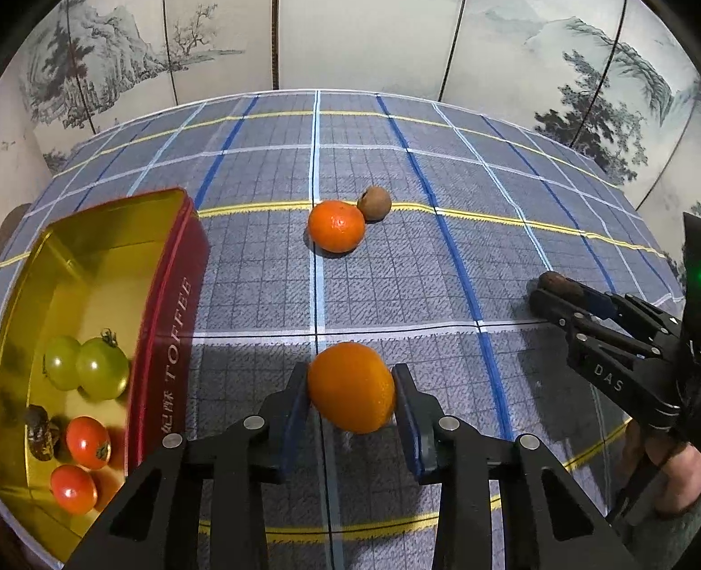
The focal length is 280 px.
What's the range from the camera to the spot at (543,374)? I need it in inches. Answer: 5.8 in
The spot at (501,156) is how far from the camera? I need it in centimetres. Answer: 31.9 cm
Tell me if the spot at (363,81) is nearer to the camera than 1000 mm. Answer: yep
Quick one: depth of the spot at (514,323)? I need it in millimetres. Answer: 167 mm
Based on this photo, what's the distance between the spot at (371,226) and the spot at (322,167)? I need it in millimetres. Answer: 88 mm
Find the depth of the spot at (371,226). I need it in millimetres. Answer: 206 mm
